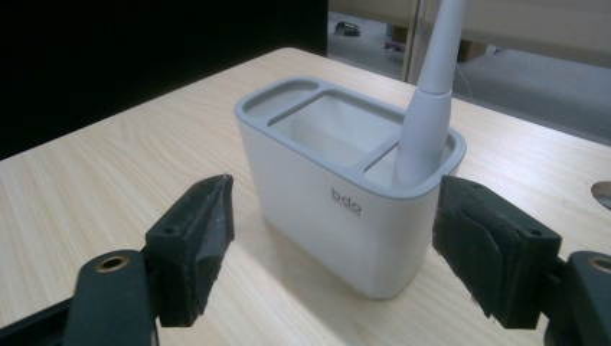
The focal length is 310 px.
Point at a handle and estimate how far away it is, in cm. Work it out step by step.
Pixel: (428, 94)
Edge pixels: (415, 90), (450, 97)
Size in the image = sqrt((450 - 415)^2 + (97 - 90)^2) = 36 px
Actual size: about 1.7 cm
Depth = focal length * actual size / size in the image = 310 * 1.7 / 36 = 14.6 cm
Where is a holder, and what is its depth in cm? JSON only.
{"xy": [339, 189], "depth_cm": 17.3}
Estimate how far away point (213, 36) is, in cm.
98.3
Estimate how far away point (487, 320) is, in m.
0.214
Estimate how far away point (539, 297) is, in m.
0.068
